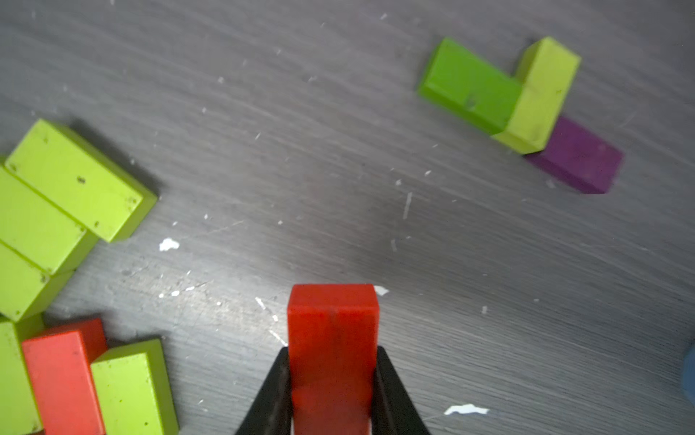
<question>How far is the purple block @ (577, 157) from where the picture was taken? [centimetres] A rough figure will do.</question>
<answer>16</answer>
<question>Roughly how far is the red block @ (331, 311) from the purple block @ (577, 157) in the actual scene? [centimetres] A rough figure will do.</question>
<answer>19</answer>
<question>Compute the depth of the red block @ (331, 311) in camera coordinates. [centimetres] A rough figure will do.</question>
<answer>7</answer>
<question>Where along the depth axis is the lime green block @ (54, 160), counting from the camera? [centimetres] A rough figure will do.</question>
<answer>12</answer>
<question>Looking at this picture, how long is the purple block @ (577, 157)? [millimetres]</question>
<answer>50</answer>
